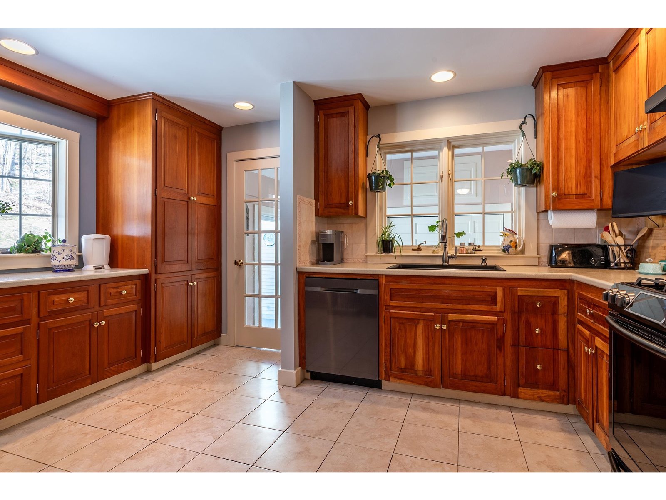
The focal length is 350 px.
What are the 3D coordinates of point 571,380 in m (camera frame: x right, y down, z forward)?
(1.51, 0.83, 2.21)

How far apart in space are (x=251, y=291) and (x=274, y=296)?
0.30m

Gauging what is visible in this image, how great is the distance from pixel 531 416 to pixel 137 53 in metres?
3.55

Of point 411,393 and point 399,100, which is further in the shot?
point 399,100

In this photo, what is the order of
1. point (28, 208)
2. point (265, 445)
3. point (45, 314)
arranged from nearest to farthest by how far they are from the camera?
1. point (265, 445)
2. point (45, 314)
3. point (28, 208)

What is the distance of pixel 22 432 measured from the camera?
6.82 feet

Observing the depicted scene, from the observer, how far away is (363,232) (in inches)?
133

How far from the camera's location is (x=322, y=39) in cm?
221

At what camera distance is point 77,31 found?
214 centimetres

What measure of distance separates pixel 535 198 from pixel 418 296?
4.41ft

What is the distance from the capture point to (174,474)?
5.37ft

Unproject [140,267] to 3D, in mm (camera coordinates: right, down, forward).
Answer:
(-1699, 153, 3088)

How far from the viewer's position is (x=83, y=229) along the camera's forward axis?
313 cm

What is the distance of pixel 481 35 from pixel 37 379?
3.58m

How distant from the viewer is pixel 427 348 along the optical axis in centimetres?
252

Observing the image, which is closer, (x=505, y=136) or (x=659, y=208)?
(x=659, y=208)

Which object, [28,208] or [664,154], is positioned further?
[28,208]

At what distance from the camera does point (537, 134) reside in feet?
9.30

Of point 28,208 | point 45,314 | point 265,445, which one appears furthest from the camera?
point 28,208

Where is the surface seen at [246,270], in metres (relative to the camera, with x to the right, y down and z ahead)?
(-0.96, 0.22, 3.87)

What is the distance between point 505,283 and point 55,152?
374 cm

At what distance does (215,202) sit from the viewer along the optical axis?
389 centimetres

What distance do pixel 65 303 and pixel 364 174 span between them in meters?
2.55
